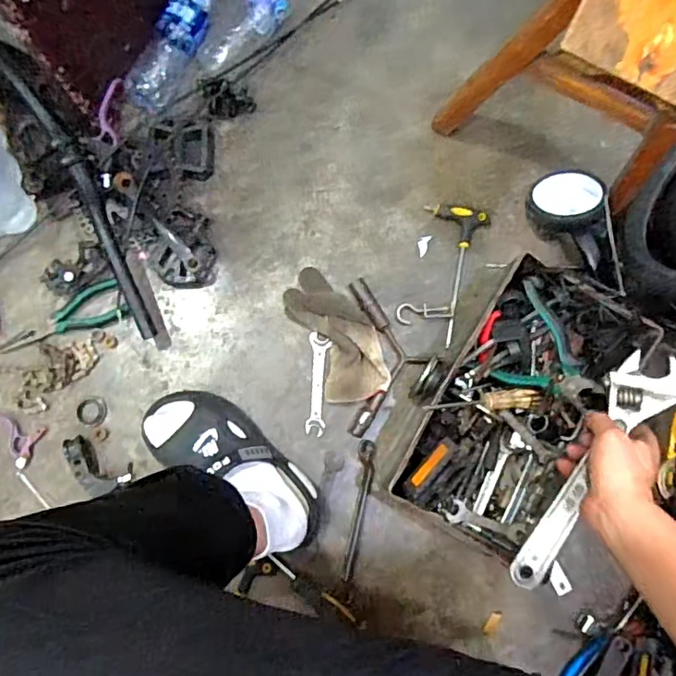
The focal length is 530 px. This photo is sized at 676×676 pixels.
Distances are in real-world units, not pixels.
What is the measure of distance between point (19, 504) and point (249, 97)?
662 mm

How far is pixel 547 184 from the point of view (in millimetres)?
790

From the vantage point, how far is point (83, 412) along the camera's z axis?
2.442 ft

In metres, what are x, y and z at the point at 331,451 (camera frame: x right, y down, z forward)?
(-0.008, 0.160, 0.748)

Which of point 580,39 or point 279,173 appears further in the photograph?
point 279,173

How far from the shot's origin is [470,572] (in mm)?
737

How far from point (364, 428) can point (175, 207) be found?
418 millimetres

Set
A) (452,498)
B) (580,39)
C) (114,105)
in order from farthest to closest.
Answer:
(114,105)
(452,498)
(580,39)

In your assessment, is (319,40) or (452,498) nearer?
(452,498)

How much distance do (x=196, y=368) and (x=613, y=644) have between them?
26.33 inches

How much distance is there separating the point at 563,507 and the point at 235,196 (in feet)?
1.970

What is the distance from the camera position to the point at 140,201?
2.452 ft

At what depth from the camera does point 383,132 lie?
810mm

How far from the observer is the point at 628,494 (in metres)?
0.474

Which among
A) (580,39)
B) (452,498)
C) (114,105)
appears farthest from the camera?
(114,105)

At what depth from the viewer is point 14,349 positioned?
0.748 meters

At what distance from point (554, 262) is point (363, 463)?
16.25 inches

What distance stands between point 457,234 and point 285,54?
386 millimetres

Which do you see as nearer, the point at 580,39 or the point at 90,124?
the point at 580,39

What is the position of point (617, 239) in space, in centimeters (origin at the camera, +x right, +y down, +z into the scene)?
(40.3, -14.2, 76.3)

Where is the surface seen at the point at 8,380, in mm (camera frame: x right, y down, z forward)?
(-462, 59, 742)

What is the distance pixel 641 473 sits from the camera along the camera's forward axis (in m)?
0.490

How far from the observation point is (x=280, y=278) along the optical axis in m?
0.782
